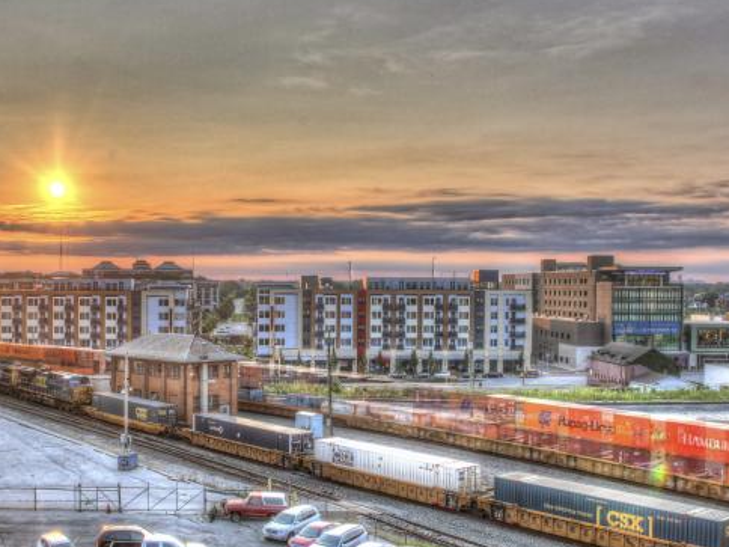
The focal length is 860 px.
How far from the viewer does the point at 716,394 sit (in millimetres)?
77059

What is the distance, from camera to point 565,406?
166ft

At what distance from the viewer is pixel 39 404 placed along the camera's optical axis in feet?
242

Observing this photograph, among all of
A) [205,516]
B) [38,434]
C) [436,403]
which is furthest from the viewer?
[436,403]

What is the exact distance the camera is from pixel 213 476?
46205 mm

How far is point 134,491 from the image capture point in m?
42.4

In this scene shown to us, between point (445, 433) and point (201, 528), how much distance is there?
22.1 metres

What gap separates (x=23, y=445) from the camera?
54472 mm

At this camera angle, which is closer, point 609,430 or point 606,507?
point 606,507

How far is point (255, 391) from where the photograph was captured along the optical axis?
2801 inches

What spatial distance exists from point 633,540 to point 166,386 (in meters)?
38.4

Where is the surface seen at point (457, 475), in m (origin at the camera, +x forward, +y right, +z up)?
(39.61, 4.31, -9.37)

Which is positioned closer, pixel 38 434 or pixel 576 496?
pixel 576 496

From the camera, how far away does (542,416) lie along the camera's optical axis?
5183 cm

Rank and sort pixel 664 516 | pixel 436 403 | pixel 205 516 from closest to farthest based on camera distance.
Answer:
pixel 664 516
pixel 205 516
pixel 436 403

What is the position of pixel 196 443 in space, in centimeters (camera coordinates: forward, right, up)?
(5563, -1068, -1091)

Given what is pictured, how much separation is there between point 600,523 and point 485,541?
467 centimetres

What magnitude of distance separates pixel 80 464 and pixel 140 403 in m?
12.2

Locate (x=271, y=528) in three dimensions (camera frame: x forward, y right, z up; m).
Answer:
(35.15, -3.73, -10.35)

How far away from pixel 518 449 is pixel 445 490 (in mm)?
11655

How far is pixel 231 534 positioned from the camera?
3588 cm

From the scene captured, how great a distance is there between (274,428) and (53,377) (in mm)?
30392

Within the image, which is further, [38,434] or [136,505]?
[38,434]
